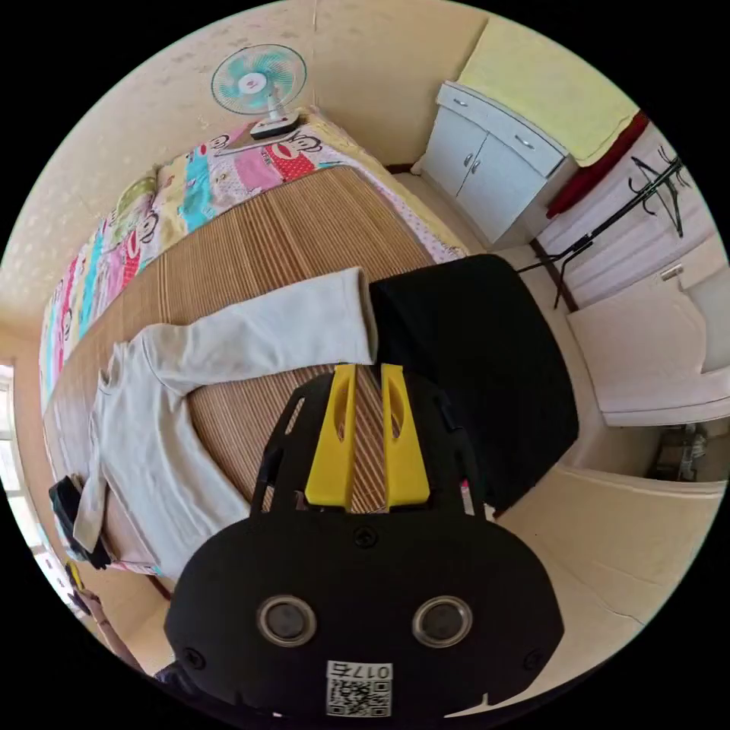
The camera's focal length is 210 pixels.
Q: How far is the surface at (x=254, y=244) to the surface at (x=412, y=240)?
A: 15.8 inches
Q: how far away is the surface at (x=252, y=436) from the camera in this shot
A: 15.2 inches
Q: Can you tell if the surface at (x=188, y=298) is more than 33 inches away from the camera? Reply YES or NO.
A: NO
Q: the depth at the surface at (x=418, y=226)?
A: 18.4 inches
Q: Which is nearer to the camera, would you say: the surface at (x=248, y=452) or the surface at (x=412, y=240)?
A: The surface at (x=248, y=452)
